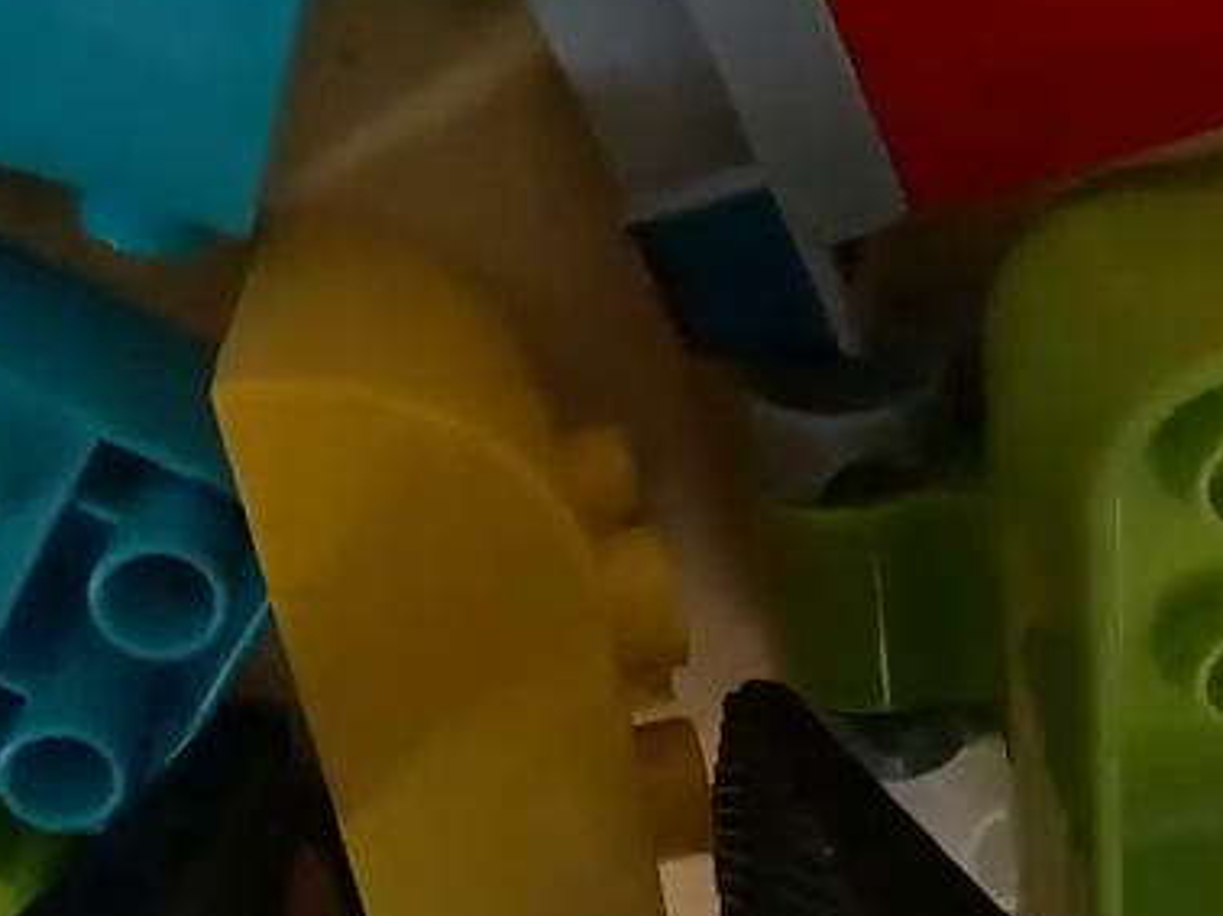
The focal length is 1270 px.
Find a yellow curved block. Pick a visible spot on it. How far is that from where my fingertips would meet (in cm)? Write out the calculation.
Where the fingertips would meet: pixel (509, 762), depth ≈ 9.5 cm
Yellow curved block: pixel (431, 632), depth ≈ 7.4 cm
Forward = object depth - fingertip depth = 7.4 - 9.5 = -2.1 cm
Right of the fingertips ≈ -0.5 cm
Down from the fingertips ≈ -1.5 cm
Distance = sqrt(forward^2 + right^2 + down^2) = sqrt((-2.1)^2 + (-0.5)^2 + (-1.5)^2) = 2.6 cm
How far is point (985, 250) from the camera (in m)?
0.098
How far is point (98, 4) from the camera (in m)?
0.068
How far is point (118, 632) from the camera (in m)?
0.083
